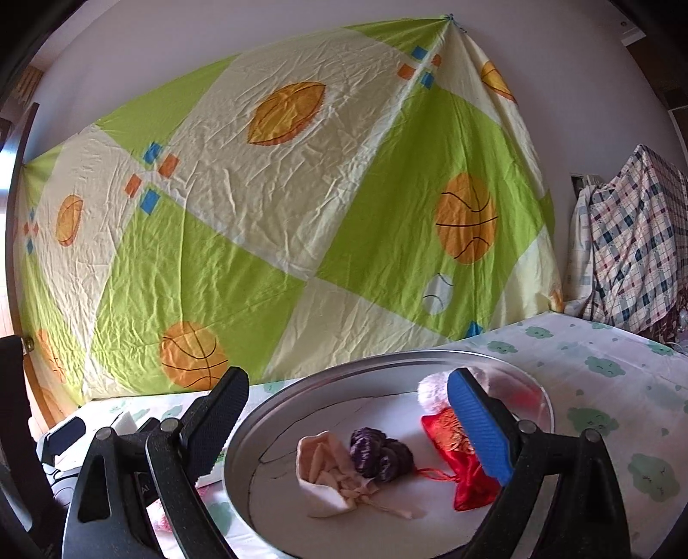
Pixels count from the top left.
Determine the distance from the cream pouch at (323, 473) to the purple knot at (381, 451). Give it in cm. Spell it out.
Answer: five centimetres
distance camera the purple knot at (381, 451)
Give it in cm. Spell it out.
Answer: nineteen centimetres
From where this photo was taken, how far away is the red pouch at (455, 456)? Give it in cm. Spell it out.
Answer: seventeen centimetres
